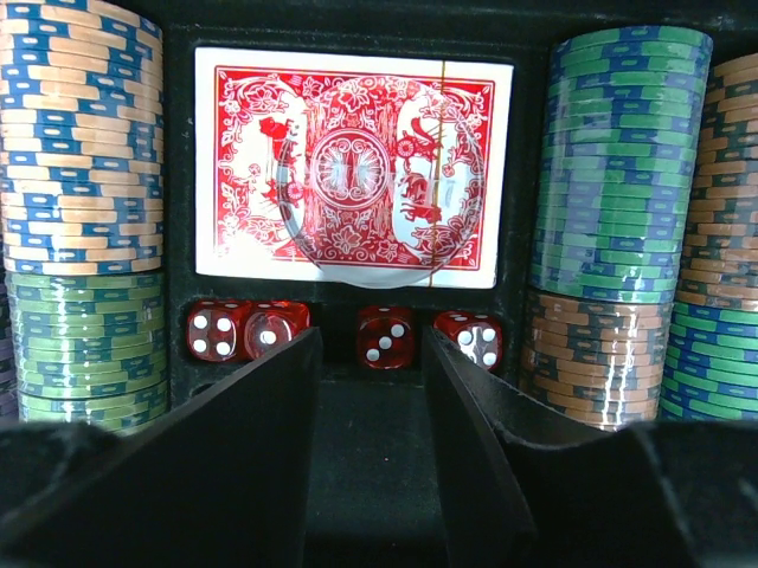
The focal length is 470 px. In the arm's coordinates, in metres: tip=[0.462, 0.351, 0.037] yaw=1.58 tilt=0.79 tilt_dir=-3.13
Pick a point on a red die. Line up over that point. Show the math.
Red die: pixel (385, 330)
Going straight down, the gripper lands at: (370, 340)
Gap right in the picture ≈ 0.005 m
Gap up in the picture ≈ 0.004 m
Picture right, in the arm's axes = (cos(yaw), sin(yaw)) = (cos(1.58), sin(1.58)) = (-0.009, 1.000)
Picture up, in the arm's axes = (-sin(yaw), cos(yaw)) = (-1.000, -0.009)
Move = gap right × picture right + gap up × picture up = 0.005 × (-0.009, 1.000) + 0.004 × (-1.000, -0.009) = (-0.004, 0.005) m
New position = tip + move = (0.462, 0.351) + (-0.004, 0.005) = (0.458, 0.356) m
Length of the move = √((-0.004)² + 0.005²) = 0.006 m
Lined up to begin with (within 0.02 m)? 0.006 < 0.02, so yes
